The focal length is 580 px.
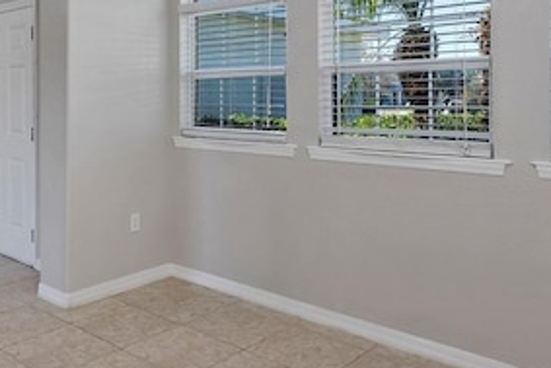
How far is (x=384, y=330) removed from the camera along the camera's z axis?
343 centimetres

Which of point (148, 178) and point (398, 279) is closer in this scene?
point (398, 279)

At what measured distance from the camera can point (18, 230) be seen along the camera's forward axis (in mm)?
4425

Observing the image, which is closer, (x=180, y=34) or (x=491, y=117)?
(x=491, y=117)

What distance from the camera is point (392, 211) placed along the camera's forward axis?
3295 mm

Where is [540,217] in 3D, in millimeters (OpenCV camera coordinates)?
(1132, 118, 2913)

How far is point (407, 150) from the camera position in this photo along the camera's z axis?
10.6 feet

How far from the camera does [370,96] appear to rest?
3.34 meters

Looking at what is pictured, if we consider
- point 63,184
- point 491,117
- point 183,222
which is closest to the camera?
point 491,117

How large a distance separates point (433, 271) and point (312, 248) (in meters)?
0.68

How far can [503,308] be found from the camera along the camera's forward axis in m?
3.06

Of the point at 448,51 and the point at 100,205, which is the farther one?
the point at 100,205

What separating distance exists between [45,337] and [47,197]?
0.90 meters

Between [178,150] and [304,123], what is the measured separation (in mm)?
1064

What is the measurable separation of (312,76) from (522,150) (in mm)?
1133

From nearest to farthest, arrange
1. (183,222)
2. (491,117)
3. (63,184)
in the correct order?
(491,117) → (63,184) → (183,222)

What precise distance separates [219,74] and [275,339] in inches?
67.2

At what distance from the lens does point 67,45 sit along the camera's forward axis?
3377 mm

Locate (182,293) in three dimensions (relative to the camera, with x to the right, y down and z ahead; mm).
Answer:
(-646, 716, 3987)

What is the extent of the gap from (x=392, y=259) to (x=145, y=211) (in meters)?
1.68

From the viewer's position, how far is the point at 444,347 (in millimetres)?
3255

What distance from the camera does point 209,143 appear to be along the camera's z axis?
13.0ft

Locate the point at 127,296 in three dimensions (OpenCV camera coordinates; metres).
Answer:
(-0.99, 0.74, 3.86)
